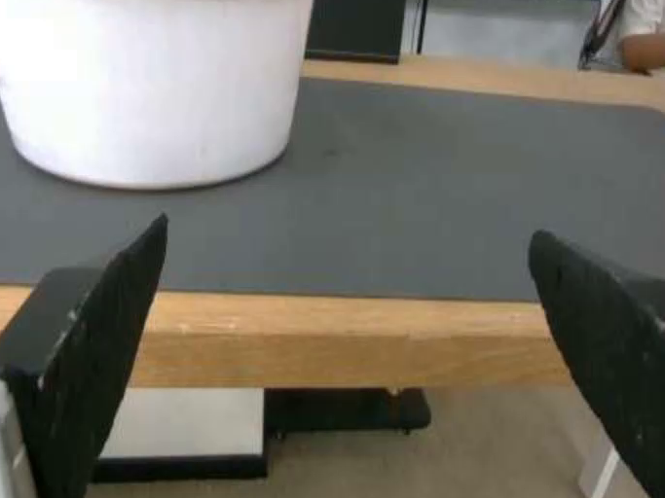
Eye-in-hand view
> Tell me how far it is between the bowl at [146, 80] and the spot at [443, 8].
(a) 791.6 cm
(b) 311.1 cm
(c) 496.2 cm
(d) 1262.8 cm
(b) 311.1 cm
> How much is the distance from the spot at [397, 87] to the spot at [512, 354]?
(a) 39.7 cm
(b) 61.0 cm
(a) 39.7 cm
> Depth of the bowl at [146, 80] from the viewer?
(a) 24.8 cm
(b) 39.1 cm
(a) 24.8 cm
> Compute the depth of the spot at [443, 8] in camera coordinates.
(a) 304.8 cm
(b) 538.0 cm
(a) 304.8 cm
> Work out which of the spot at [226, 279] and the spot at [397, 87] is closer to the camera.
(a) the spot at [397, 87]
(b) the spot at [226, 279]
(b) the spot at [226, 279]
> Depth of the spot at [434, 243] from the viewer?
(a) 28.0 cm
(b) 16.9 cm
(a) 28.0 cm
